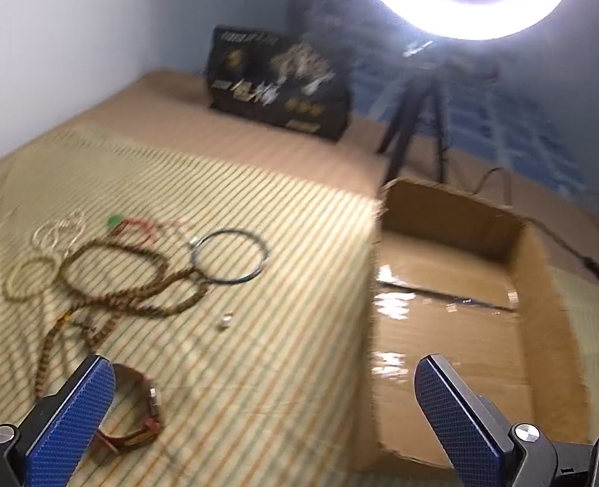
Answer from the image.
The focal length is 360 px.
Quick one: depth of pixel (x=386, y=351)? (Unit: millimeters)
262 mm
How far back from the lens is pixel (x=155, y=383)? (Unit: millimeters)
226 mm
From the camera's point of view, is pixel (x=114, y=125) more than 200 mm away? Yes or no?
yes
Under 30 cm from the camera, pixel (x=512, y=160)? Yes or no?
no
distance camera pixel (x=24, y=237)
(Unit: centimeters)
30.4 cm
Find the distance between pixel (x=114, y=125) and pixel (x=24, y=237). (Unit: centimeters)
26.8 cm
